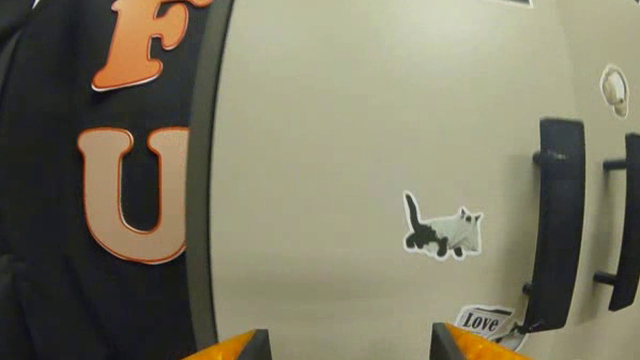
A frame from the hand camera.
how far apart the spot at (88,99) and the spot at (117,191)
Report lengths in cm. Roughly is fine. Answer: ~25 cm
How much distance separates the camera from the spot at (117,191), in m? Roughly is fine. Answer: ~0.63 m
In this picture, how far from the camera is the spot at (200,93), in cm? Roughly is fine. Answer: ~21 cm
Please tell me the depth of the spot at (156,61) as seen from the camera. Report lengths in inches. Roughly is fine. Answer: ~25 in
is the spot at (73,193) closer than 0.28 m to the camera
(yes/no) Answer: No
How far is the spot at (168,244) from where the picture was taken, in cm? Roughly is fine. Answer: ~64 cm
